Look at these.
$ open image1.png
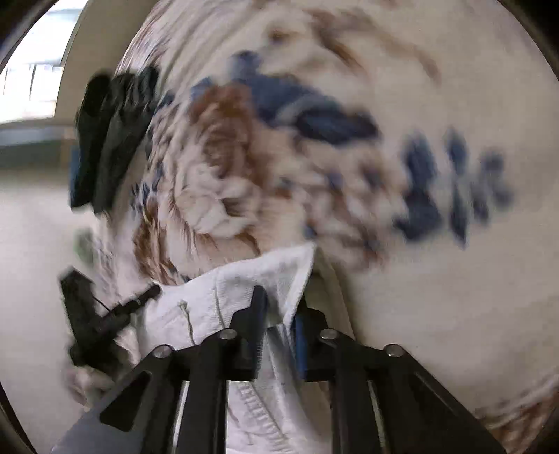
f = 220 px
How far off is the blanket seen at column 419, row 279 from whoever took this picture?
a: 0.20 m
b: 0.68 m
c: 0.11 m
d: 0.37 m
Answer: c
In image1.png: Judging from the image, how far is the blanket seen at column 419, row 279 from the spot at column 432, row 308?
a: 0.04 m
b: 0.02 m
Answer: b
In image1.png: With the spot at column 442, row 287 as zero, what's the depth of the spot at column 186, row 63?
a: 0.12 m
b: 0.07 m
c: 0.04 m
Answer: a
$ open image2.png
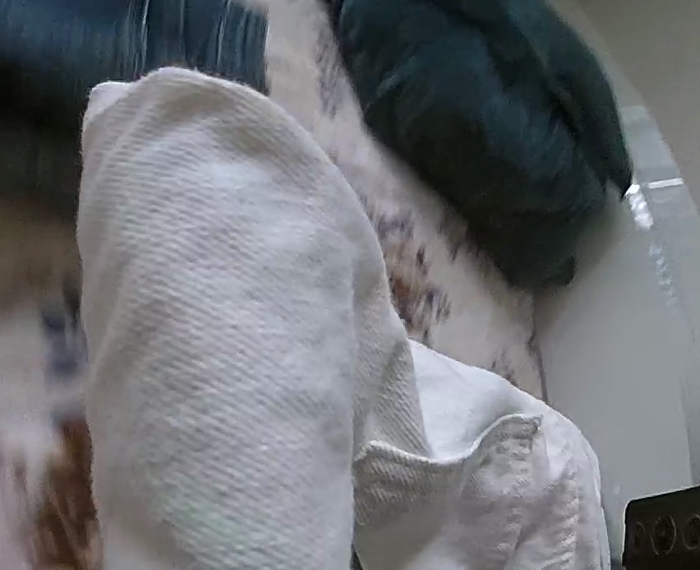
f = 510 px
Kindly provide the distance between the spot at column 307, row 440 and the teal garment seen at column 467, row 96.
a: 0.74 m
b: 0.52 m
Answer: a
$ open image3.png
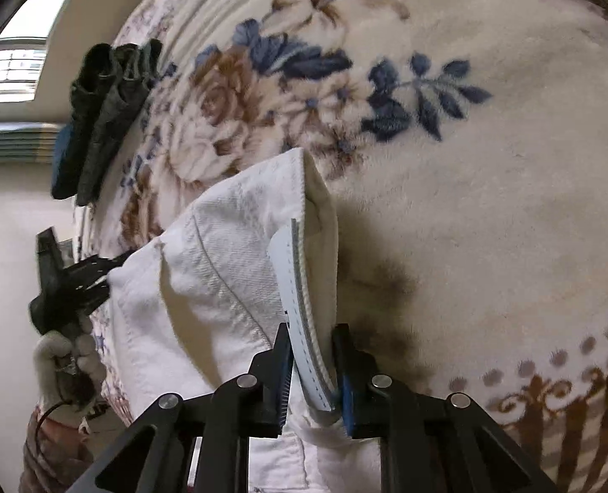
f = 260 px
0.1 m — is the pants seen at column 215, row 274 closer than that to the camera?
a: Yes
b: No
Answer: b
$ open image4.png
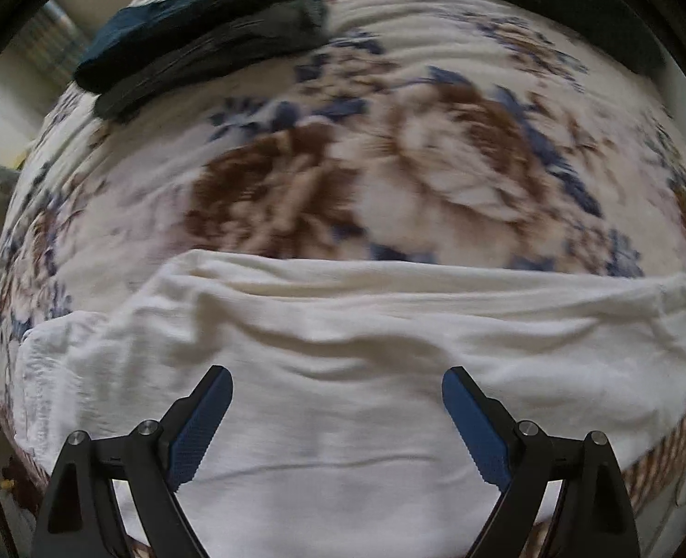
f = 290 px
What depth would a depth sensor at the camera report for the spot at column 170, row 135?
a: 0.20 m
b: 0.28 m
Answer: b
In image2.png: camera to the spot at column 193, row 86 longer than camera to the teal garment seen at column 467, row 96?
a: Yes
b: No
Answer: b
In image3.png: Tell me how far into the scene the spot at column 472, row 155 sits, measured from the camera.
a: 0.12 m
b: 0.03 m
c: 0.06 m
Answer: a
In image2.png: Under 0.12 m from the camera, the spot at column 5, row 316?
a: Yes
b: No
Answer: b
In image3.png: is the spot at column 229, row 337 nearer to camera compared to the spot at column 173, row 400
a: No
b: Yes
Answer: a
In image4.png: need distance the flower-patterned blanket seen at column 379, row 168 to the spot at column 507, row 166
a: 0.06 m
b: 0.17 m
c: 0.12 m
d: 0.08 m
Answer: c
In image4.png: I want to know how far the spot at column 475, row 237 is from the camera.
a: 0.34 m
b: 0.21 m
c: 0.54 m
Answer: b
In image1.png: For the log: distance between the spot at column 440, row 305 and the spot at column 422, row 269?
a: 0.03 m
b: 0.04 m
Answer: a
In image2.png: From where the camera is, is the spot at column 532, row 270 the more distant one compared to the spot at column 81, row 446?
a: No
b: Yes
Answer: b
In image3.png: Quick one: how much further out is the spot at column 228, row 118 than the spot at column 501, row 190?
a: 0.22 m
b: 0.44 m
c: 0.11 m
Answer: c
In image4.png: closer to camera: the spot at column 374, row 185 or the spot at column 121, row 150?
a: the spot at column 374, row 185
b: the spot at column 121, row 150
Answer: a
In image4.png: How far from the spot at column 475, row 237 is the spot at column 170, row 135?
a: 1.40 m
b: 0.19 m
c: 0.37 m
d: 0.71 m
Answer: c
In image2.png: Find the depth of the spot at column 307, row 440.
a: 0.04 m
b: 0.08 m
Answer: b
